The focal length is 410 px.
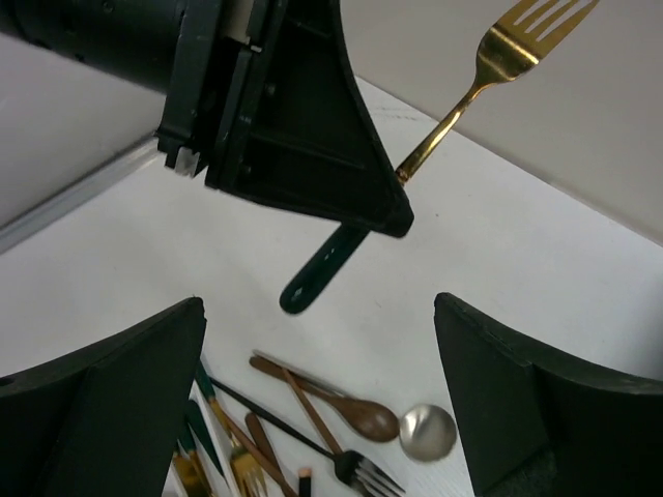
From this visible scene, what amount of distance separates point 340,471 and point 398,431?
0.063 metres

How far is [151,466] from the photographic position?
104mm

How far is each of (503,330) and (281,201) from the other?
0.306 feet

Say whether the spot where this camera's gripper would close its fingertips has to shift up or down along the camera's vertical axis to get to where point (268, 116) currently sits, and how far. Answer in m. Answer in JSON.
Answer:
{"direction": "up", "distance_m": 0.068}

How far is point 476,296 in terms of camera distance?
43.7 centimetres

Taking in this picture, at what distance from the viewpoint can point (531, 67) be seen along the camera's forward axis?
15.8 centimetres

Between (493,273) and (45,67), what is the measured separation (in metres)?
0.640

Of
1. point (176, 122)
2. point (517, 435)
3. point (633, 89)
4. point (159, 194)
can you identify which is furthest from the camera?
point (159, 194)

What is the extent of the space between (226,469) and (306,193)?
30.0cm

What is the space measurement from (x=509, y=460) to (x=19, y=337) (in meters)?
0.554

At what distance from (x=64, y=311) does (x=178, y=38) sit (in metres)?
0.460

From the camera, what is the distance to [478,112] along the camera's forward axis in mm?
535

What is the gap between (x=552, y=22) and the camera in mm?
154

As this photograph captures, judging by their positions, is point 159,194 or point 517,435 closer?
point 517,435

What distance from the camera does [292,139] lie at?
153 millimetres

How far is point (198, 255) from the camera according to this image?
501 mm

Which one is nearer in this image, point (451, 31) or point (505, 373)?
point (505, 373)

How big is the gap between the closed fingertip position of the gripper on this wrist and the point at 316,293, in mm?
44

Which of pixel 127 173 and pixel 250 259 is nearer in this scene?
pixel 250 259

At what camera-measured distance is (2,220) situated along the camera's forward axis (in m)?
0.627

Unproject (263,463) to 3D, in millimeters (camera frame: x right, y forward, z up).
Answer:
(-62, 360, -188)

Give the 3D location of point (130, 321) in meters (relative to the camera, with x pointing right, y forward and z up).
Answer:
(-0.231, 0.461, -0.080)

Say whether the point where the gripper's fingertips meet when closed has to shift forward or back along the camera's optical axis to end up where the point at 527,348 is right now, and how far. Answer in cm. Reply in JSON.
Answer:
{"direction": "back", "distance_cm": 5.8}

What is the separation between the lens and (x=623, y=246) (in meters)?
0.453

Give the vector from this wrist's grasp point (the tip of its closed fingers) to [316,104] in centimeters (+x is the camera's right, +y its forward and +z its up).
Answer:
(-0.1, 0.1, 7.3)

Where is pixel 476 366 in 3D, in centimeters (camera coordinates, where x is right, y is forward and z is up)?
(3.7, 10.5, -2.9)

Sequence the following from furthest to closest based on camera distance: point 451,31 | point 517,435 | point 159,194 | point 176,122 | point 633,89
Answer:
point 159,194 > point 451,31 > point 633,89 > point 176,122 > point 517,435
